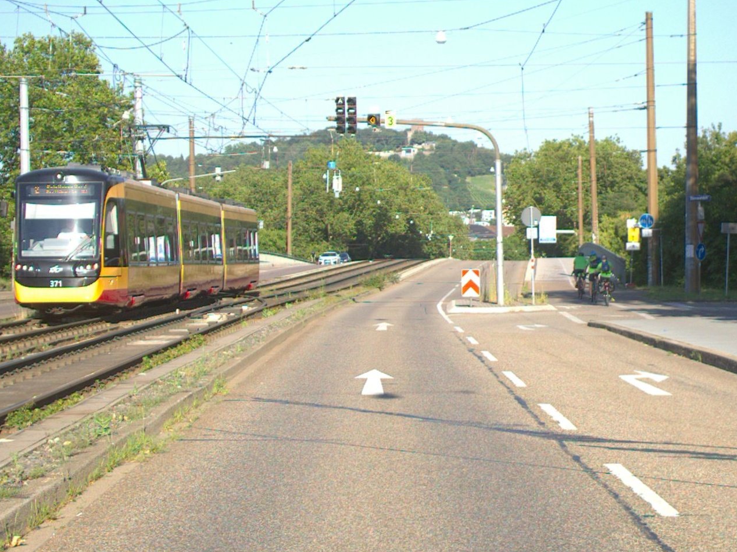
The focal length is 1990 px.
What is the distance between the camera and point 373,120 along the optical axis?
5796 centimetres

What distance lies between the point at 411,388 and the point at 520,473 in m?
8.89

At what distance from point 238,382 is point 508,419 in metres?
4.99

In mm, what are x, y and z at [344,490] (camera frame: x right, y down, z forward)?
(-157, 1417, 13226)

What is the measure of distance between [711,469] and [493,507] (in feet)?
9.39

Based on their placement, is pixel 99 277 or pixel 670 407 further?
pixel 99 277

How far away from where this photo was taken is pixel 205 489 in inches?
519

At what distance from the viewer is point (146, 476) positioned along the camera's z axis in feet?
45.3

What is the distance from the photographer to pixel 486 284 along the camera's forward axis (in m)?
56.5

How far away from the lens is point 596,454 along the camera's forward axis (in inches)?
610

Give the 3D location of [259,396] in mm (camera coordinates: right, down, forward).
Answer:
(-1187, 1314, 21777)

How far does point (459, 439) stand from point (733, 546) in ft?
20.3

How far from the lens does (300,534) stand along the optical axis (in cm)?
1089

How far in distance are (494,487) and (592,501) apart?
0.92 m

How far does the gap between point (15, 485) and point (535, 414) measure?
825 cm

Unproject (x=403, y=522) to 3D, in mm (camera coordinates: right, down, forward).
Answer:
(198, 1404, 11377)

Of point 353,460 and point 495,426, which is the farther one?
point 495,426

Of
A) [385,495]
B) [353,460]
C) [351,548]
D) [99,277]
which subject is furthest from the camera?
[99,277]

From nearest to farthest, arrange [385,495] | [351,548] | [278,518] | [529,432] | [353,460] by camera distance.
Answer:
[351,548]
[278,518]
[385,495]
[353,460]
[529,432]

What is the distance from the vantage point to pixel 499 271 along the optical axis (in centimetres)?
5611

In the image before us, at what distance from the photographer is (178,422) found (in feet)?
58.0

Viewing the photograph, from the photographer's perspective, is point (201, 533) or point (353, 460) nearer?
point (201, 533)

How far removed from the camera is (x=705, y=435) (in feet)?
55.8
